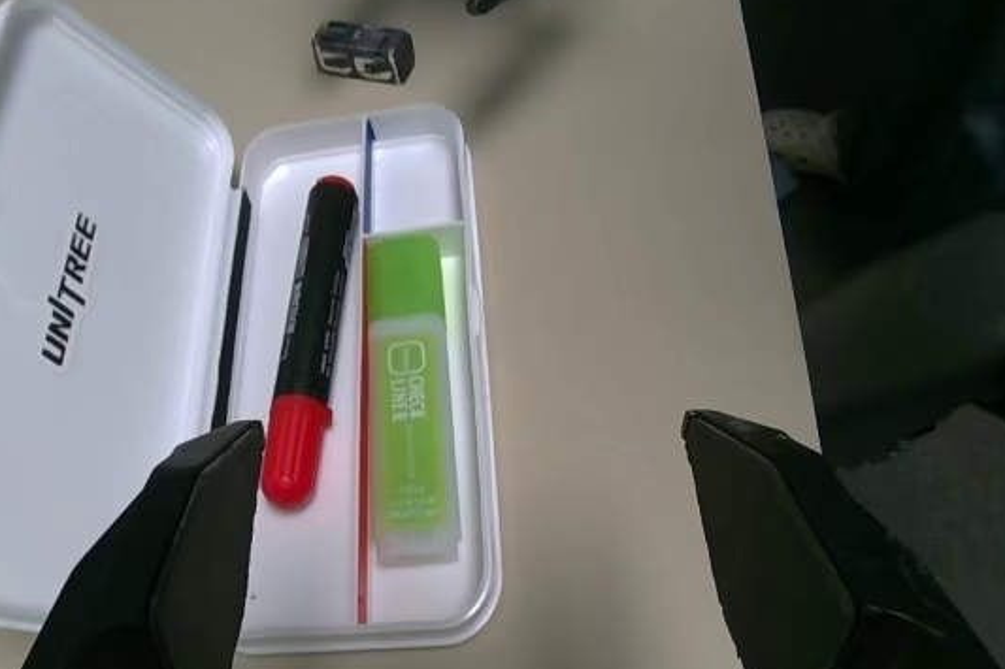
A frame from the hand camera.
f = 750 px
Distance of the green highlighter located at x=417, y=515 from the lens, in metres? Seen from the camera, the green highlighter located at x=417, y=515 lies at a depth of 0.21 metres.
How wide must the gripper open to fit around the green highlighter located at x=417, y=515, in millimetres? The width of the green highlighter located at x=417, y=515 is 24 millimetres.
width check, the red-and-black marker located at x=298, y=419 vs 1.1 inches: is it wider no
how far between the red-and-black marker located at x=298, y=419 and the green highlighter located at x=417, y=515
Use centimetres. In the real scene, the red-and-black marker located at x=298, y=419 and the green highlighter located at x=417, y=515 are separated by 5 centimetres, point to point.
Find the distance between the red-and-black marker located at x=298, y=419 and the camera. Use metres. The red-and-black marker located at x=298, y=419 lies at roughly 0.23 metres from the camera.
